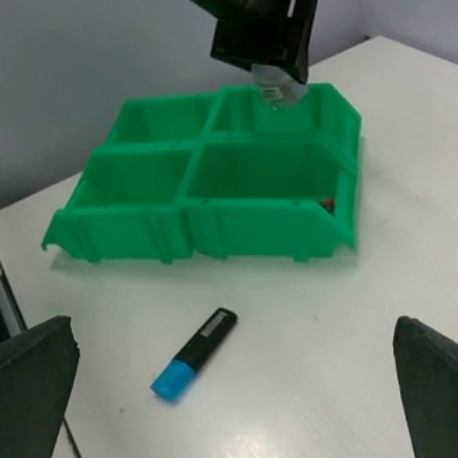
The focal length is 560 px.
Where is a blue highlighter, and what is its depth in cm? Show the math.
Pixel: (183, 368)
Edge pixels: (161, 397), (230, 312)
Size in pixels = sqrt((230 - 161)^2 + (397 - 312)^2) = 109 px
True size: about 10.3 cm
Depth = focal length * true size / size in pixels = 560 * 10.3 / 109 = 52.9 cm
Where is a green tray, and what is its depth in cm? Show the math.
Pixel: (221, 175)
Edge pixels: (83, 174), (359, 172)
Size in pixels = sqrt((359 - 83)^2 + (174 - 172)^2) = 276 px
True size: about 32.8 cm
Depth = focal length * true size / size in pixels = 560 * 32.8 / 276 = 66.6 cm
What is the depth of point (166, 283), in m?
0.59
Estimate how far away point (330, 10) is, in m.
0.93
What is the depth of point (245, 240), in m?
0.58
